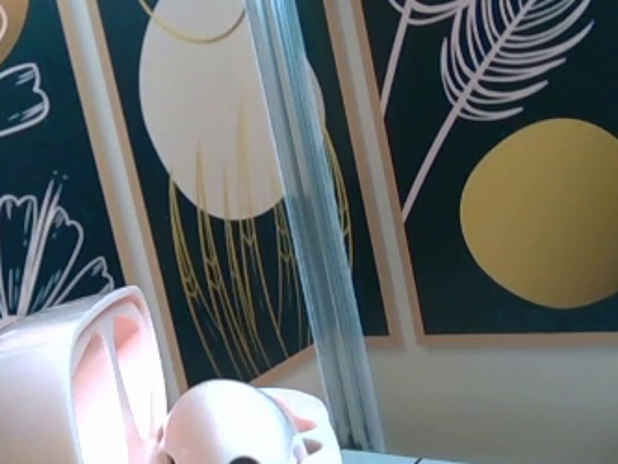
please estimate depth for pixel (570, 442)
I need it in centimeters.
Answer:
74.5 centimeters
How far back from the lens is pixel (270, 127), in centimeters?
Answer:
82.2 centimeters
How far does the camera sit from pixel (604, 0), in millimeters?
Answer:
654 millimeters
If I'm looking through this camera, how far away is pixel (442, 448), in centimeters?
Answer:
82.8 centimeters
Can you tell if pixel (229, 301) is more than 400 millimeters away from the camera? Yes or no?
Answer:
yes
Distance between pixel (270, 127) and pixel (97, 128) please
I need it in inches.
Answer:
9.6 inches
